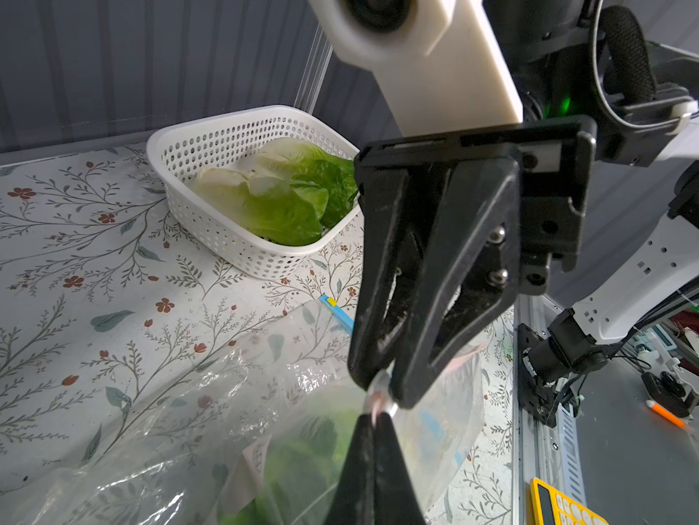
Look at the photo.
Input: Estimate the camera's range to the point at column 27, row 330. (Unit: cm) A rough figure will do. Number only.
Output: 28
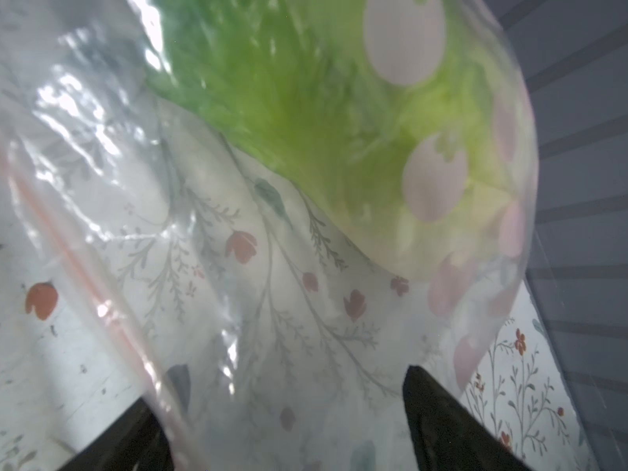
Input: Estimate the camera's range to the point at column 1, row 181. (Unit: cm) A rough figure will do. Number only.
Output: 9
